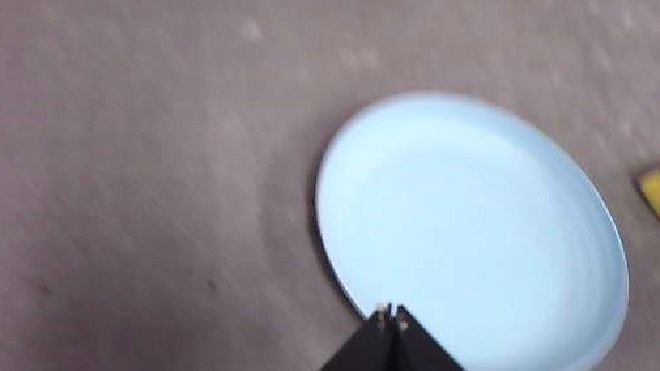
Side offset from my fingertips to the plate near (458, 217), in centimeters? For the plate near (458, 217): 4.2 cm right.
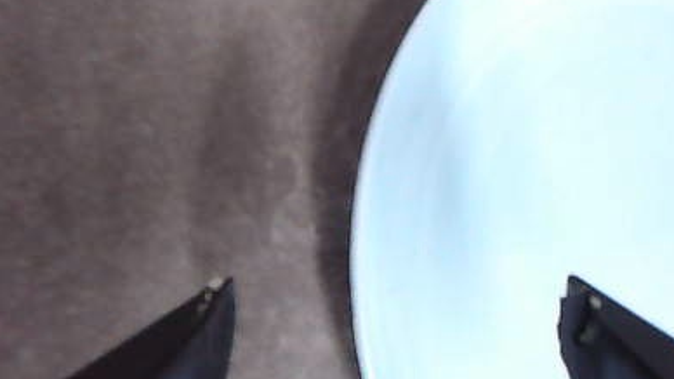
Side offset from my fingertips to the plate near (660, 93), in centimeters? For the plate near (660, 93): 7.4 cm right.
